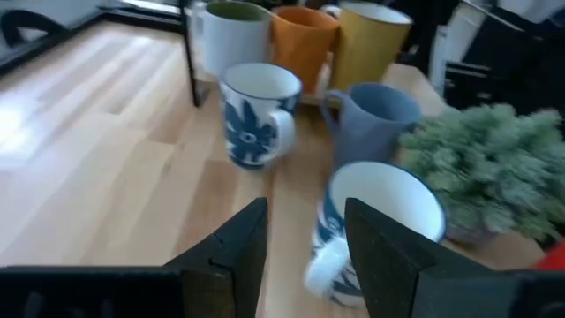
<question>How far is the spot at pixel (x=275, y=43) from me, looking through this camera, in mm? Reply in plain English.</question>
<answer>The camera sees the spot at pixel (x=275, y=43) at a depth of 387 millimeters.</answer>
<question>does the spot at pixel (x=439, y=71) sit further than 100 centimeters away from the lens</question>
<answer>no</answer>
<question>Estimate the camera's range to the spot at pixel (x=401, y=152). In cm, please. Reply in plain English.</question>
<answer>In camera coordinates, the spot at pixel (x=401, y=152) has a depth of 30.5 centimeters.</answer>
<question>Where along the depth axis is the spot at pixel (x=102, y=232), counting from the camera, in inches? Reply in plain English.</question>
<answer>In this image, the depth of the spot at pixel (x=102, y=232) is roughly 10.3 inches.</answer>
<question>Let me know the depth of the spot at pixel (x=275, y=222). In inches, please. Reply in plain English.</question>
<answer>Measured from the camera, the spot at pixel (x=275, y=222) is 11.9 inches away.</answer>
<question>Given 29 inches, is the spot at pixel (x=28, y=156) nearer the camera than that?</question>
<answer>yes</answer>
